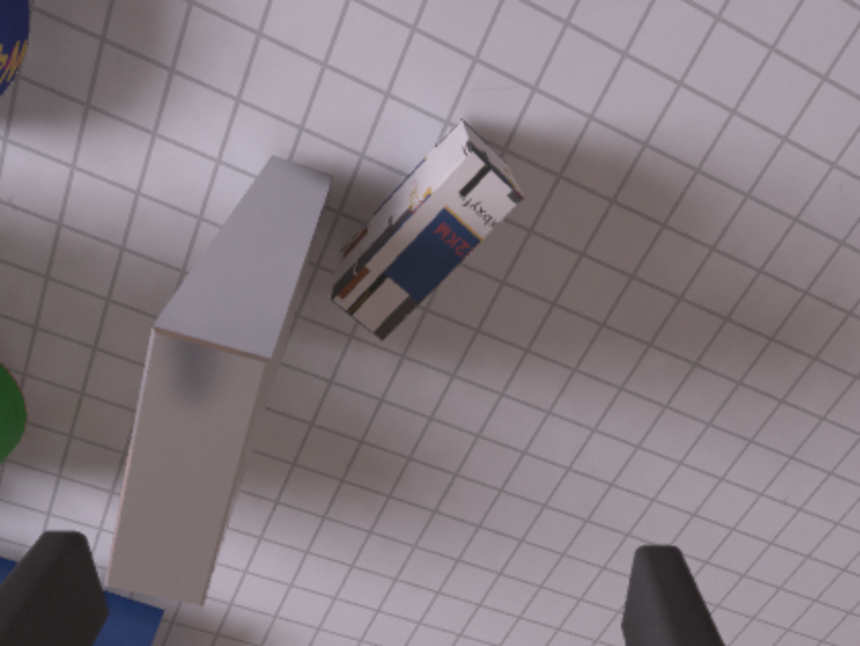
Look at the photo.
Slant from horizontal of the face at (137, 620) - 90 deg
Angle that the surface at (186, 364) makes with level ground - 0 deg
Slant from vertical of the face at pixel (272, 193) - 0 deg
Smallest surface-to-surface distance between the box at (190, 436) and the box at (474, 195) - 1.0 centimeters
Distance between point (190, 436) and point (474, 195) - 11.7 centimeters
